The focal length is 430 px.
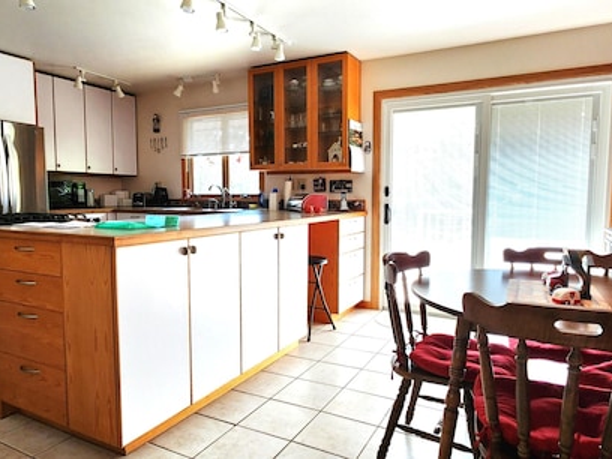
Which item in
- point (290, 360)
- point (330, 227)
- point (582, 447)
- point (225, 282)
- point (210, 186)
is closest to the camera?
point (582, 447)

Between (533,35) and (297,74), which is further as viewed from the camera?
(297,74)

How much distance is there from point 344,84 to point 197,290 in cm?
246

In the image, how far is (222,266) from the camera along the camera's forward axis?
2.26 meters

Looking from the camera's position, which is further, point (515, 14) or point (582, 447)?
point (515, 14)

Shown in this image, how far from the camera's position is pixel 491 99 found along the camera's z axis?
139 inches

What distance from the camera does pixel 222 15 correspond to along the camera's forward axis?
2.62 metres

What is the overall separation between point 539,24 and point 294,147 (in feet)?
7.21

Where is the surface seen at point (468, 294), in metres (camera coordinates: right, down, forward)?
(0.42, 0.17, 1.09)

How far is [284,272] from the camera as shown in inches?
112

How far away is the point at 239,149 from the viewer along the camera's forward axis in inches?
186

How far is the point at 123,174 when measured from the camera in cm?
527

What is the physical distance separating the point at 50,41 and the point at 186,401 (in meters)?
3.16

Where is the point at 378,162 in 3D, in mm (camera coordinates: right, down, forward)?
(679, -621, 3975)

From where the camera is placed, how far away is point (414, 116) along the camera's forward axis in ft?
12.7

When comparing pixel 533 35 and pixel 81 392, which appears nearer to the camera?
pixel 81 392

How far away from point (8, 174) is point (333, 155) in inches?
111

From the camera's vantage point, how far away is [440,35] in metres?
3.31

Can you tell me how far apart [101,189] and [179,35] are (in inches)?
106

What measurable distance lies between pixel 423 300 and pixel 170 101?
4465 millimetres

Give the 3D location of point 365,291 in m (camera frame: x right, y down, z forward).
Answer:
(0.58, 0.60, 4.16)

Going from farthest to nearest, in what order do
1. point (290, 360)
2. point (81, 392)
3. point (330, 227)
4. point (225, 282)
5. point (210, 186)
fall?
point (210, 186) > point (330, 227) > point (290, 360) > point (225, 282) > point (81, 392)

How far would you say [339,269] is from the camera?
3.62 m
